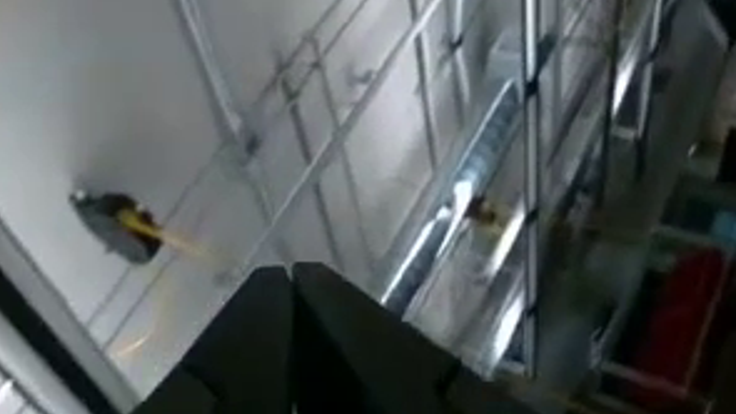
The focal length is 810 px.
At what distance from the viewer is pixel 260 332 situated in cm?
8.1

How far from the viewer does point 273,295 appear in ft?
0.304

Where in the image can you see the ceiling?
(218, 223)

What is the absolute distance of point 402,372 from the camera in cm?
7.4

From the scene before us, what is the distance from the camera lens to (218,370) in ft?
0.235

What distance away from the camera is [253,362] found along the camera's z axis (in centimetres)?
7.4

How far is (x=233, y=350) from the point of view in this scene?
0.076 metres
